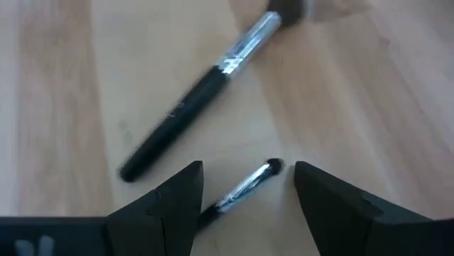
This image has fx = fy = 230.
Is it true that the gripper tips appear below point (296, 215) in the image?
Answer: no
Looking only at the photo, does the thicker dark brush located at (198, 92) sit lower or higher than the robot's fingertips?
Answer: higher
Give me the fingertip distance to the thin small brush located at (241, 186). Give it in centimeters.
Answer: 1.0
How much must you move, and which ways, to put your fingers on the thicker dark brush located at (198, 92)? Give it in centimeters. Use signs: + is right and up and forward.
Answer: [-2.4, 3.3, 1.4]
